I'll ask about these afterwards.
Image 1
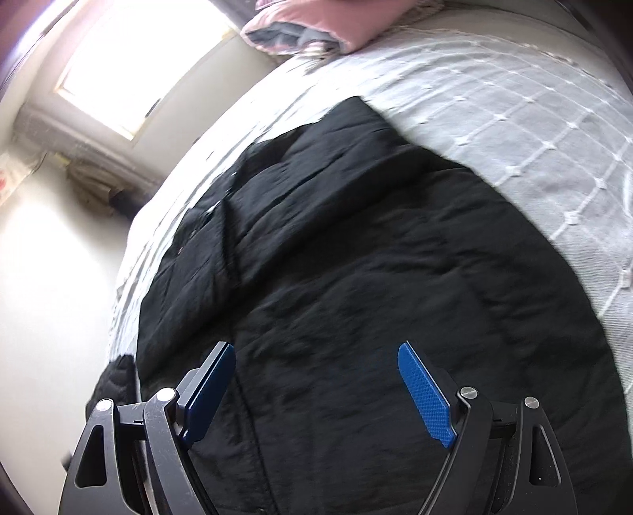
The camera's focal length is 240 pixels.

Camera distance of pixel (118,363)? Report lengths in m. About 0.37 m.
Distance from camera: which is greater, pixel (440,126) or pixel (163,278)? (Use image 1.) I'd go with pixel (163,278).
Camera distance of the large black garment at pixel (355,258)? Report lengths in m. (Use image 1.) That's 0.17 m.
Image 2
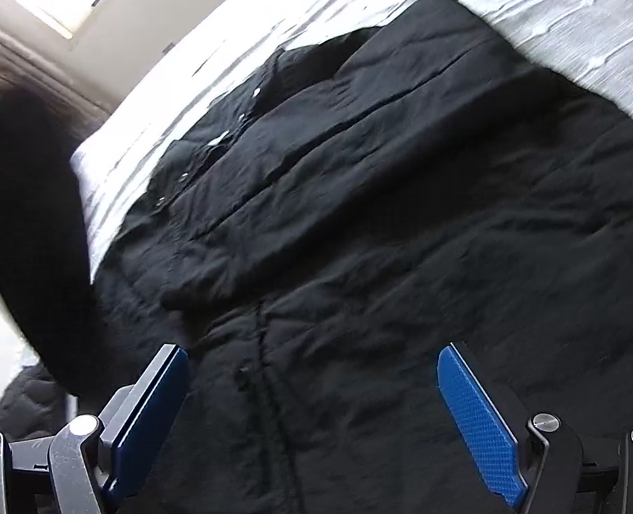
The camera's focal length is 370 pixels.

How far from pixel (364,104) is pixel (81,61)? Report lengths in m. They're about 2.07 m apart.
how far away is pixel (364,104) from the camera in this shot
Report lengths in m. 0.25 m.
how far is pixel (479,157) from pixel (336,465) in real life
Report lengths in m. About 0.18 m apart.
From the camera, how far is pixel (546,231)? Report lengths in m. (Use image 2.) The depth is 0.15 m.
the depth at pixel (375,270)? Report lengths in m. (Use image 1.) It's about 0.16 m away.
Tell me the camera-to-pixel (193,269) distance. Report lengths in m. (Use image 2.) Depth: 0.29 m.
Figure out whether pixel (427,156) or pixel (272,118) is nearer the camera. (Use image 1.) Pixel (427,156), it seems.
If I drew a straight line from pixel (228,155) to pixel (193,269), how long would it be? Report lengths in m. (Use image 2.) It's about 0.11 m.
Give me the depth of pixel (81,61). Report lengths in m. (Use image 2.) The camera is 1.52 m from pixel (81,61).
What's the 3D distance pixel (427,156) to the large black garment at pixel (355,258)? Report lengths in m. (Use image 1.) roughly 0.10 m
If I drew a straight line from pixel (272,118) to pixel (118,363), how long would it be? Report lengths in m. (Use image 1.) 0.67 m or so.
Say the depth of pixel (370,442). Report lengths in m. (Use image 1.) 0.12 m, roughly.
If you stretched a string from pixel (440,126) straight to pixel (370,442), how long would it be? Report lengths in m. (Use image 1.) approx 0.28 m
